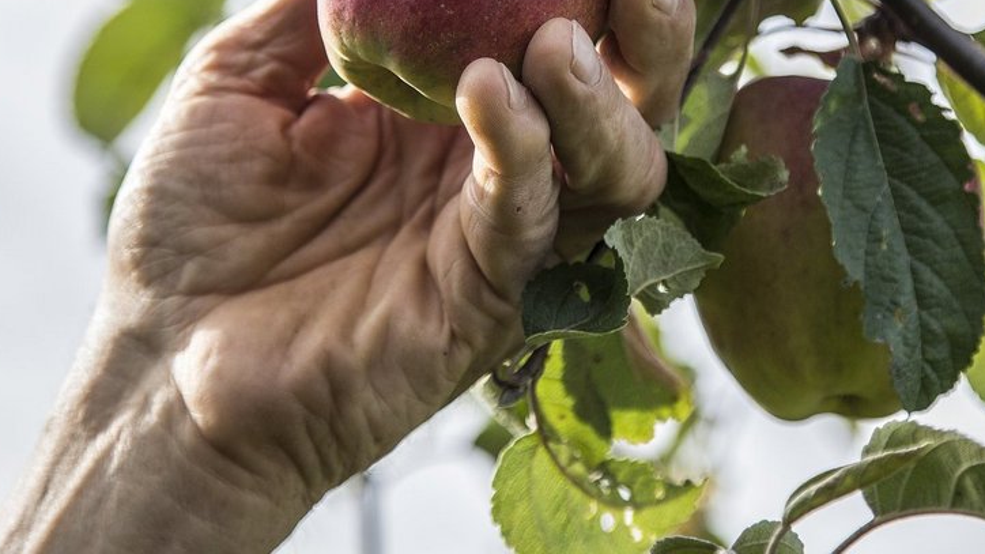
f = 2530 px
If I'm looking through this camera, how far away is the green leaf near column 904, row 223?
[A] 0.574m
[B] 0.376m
[A] 0.574m

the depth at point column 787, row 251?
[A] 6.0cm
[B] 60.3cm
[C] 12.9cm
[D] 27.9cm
[B] 60.3cm

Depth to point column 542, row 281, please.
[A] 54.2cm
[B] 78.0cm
[A] 54.2cm

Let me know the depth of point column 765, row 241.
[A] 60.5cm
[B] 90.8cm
[A] 60.5cm

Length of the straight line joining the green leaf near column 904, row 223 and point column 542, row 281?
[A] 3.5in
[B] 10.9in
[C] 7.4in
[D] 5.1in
[A] 3.5in

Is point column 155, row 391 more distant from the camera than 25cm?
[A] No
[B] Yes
[B] Yes

